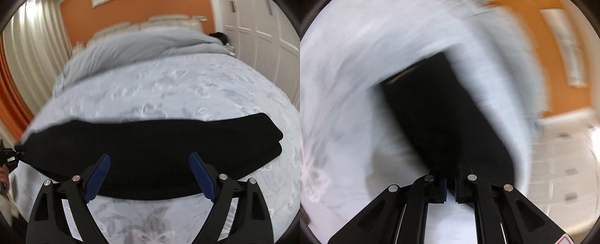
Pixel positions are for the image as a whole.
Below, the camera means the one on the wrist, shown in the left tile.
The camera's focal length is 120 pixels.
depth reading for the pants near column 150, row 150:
24 cm
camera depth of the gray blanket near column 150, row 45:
71 cm
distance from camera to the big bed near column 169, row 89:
41 cm
